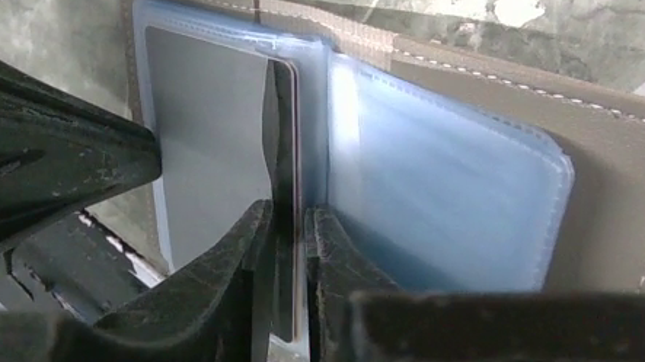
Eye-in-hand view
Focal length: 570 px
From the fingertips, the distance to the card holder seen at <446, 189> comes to 4.5 cm.
